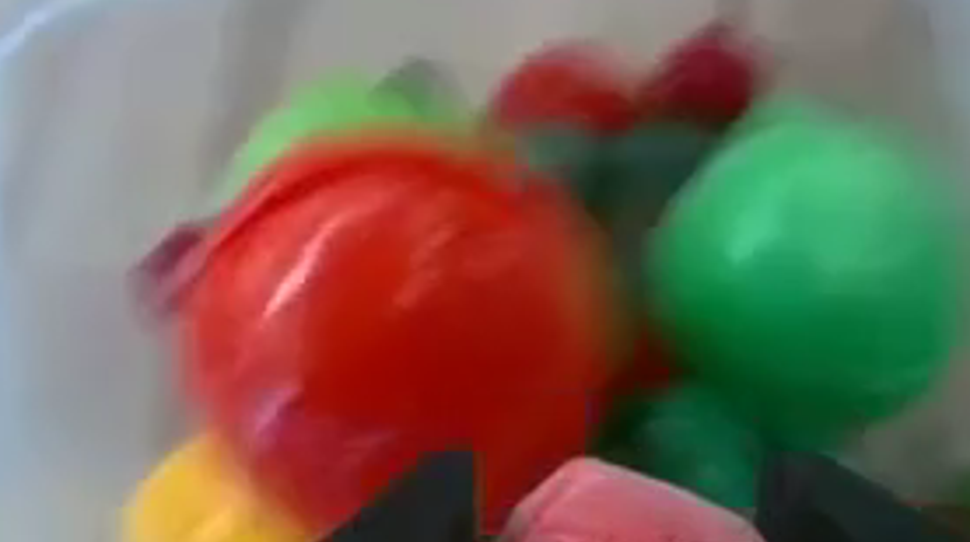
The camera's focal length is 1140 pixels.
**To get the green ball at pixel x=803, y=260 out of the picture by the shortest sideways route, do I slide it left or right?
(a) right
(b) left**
(a)

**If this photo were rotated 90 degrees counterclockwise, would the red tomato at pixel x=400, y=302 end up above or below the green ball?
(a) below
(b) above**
(a)

